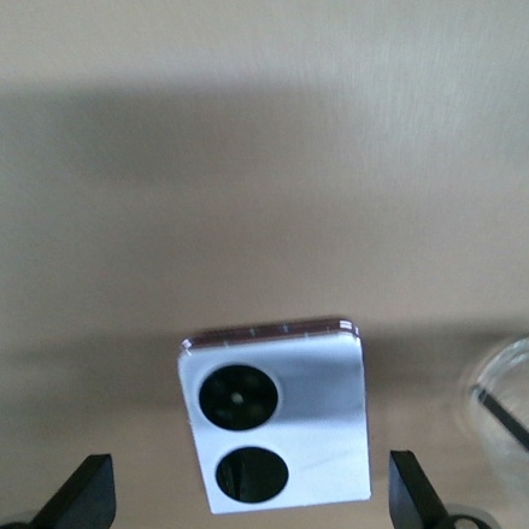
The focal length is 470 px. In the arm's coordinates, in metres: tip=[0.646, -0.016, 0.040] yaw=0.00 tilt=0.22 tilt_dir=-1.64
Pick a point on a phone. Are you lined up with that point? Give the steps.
Phone: pixel (272, 391)
Going straight down, the gripper lands at: (256, 411)
Gap right in the picture ≈ 0.007 m
Gap up in the picture ≈ 0.009 m
Picture right, in the arm's axes = (cos(yaw), sin(yaw)) = (cos(0.00), sin(0.00)) = (1.000, 0.000)
Picture up, in the arm's axes = (-sin(yaw), cos(yaw)) = (0.000, 1.000)
Move = gap right × picture right + gap up × picture up = 0.007 × (1.000, 0.000) + 0.009 × (0.000, 1.000) = (0.007, 0.009) m
New position = tip + move = (0.646, -0.016) + (0.007, 0.009) = (0.653, -0.007) m
Distance to move = √(0.007² + 0.009²) = 0.011 m
Lined up (within 0.02 m)? 0.011 < 0.02, so yes
